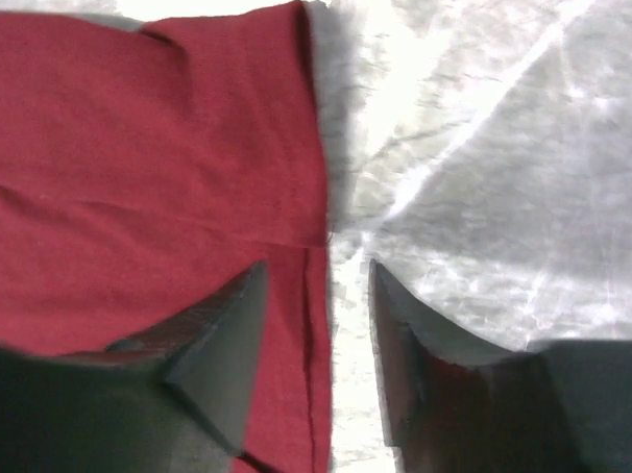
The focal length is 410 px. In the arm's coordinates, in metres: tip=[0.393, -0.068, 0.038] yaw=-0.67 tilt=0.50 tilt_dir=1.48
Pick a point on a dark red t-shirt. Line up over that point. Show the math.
Dark red t-shirt: pixel (158, 166)
Spot straight below the gripper: (336, 239)
Error right in the picture: about -0.074 m
Error up in the picture: about 0.028 m
Picture right, in the arm's axes = (cos(yaw), sin(yaw)) = (cos(-0.67), sin(-0.67)) = (0.784, -0.621)
Picture up, in the arm's axes = (-sin(yaw), cos(yaw)) = (0.621, 0.784)
Move = error right * picture right + error up * picture up = -0.074 * (0.784, -0.621) + 0.028 * (0.621, 0.784) = (-0.041, 0.068) m
Goal = tip + move = (0.393, -0.068) + (-0.041, 0.068) = (0.352, 0.000) m
Length of the move = sqrt((-0.041)^2 + 0.068^2) = 0.079 m
Lined up before moving (within 0.02 m)? 0.079 >= 0.02, so no
